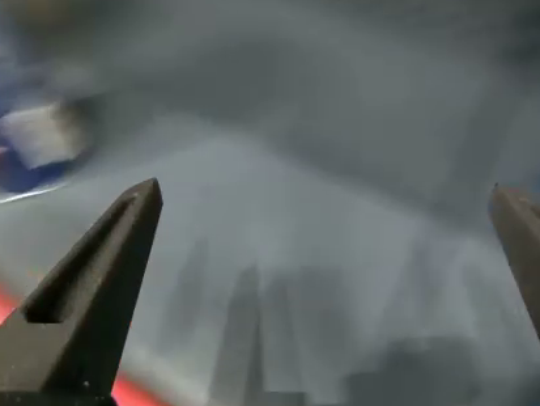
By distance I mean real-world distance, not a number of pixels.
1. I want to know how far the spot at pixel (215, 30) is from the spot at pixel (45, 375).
336 millimeters
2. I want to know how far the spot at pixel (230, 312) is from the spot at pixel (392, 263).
85 millimeters
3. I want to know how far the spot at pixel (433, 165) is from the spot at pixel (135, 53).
244 millimeters
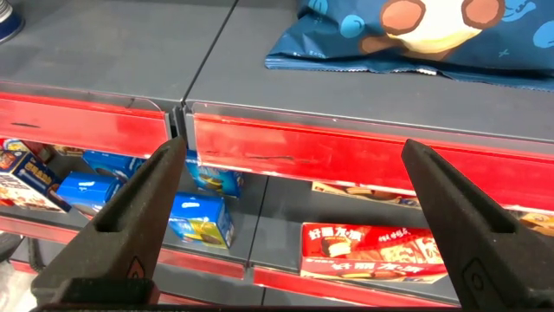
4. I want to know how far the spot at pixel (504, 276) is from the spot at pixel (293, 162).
144 millimeters
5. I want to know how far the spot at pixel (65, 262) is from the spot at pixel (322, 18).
195 millimeters
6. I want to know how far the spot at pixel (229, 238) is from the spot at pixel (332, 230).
207 millimeters
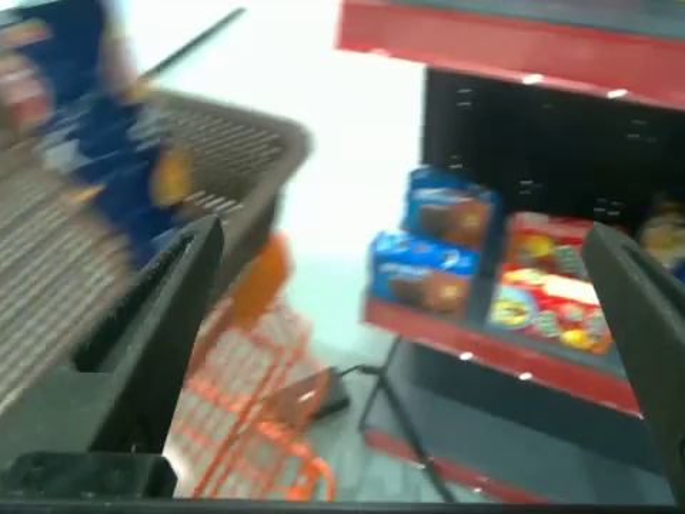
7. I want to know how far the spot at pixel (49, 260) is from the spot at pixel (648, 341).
431 millimeters
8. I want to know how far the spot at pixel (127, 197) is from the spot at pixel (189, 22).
2257 millimeters
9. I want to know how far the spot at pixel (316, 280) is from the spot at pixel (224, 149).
1068 millimeters
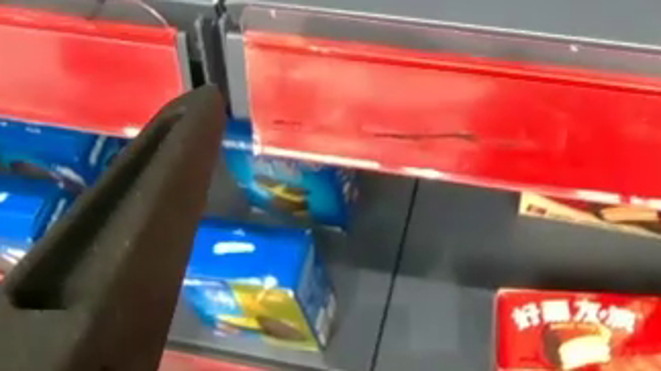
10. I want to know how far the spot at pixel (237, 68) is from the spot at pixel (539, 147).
97 millimeters
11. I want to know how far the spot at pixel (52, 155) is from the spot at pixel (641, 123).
497 millimeters
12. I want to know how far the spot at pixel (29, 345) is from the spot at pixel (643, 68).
161 millimeters
